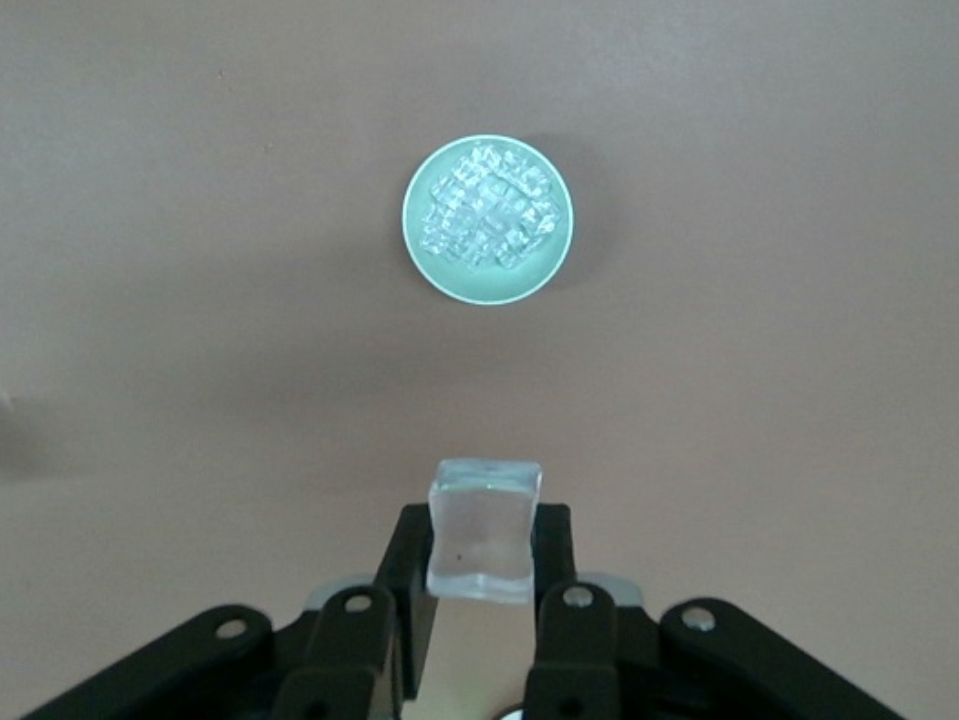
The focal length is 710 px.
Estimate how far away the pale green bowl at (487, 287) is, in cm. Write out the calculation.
Real size ≈ 13.4 cm
Edges: (403, 220), (573, 220)
Apparent size = 573 - 403 = 170 px
Distance = focal length * real size / apparent size = 710 * 13.4 / 170 = 56.0 cm
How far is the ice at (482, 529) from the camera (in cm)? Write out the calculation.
Real size ≈ 3.1 cm
Edges: (479, 599), (486, 459)
Apparent size = sqrt((486 - 479)^2 + (599 - 459)^2) = 140 px
Distance = focal length * real size / apparent size = 710 * 3.1 / 140 = 15.7 cm
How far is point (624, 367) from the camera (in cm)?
62.8
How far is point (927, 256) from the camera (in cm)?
59.9
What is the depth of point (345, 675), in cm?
9.3
